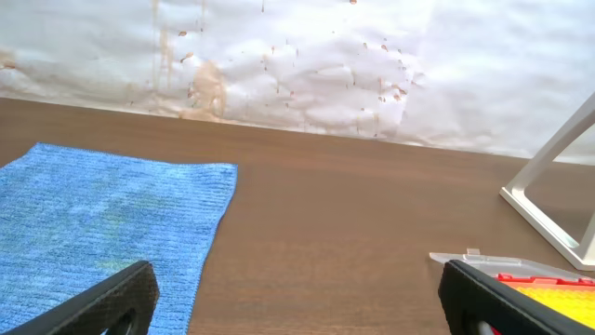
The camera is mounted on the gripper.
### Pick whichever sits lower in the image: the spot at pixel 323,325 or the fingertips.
the spot at pixel 323,325

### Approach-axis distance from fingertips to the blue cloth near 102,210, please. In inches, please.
7.9

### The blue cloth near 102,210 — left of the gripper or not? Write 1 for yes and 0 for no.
1

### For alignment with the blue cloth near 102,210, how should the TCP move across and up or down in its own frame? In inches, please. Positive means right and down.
-9.1, 4.8

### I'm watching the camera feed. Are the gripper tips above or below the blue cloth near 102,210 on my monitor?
below

